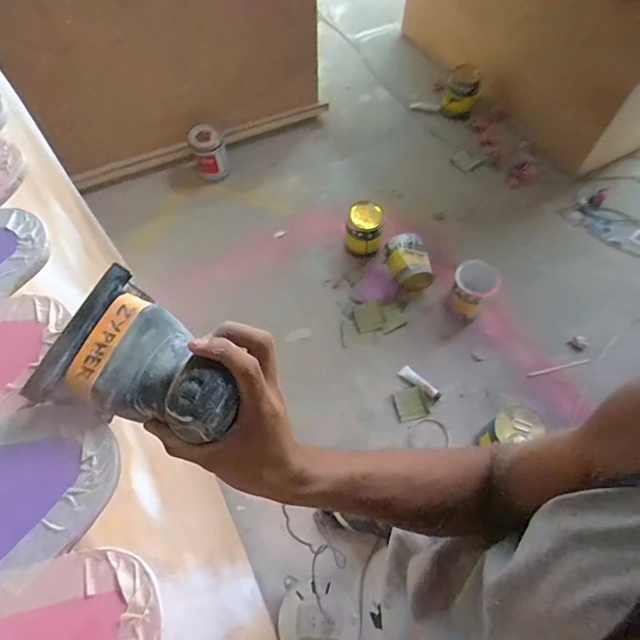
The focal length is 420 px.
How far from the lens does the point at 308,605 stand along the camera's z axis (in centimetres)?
122.0

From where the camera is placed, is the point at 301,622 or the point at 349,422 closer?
the point at 301,622

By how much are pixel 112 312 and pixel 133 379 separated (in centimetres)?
5.3

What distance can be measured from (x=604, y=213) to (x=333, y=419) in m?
1.73

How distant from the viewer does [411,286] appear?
69.09 inches

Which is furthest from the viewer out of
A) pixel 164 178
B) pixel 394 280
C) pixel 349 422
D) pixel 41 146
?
pixel 164 178

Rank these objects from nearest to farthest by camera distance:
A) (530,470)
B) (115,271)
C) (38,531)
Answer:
(38,531)
(115,271)
(530,470)

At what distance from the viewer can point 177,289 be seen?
214.5 centimetres

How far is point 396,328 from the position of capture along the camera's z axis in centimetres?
172.2

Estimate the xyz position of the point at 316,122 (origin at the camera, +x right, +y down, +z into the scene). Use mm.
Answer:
(-20, -1070, 2271)

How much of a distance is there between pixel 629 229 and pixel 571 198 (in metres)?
0.32

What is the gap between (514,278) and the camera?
1733 mm

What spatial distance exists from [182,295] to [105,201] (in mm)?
648

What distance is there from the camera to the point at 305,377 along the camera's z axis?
158.3cm

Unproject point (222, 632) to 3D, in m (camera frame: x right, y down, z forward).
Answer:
(-0.168, 0.540, 0.723)

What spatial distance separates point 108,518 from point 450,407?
1.28m

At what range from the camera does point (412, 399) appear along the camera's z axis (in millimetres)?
1589

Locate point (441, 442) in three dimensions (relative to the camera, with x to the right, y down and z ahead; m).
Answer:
(0.447, 0.451, 1.543)

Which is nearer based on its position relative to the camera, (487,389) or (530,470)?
(530,470)

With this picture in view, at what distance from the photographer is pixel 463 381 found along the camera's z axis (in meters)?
1.62

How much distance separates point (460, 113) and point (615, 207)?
0.94m

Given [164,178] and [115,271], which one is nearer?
[115,271]

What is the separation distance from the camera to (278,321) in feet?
6.61
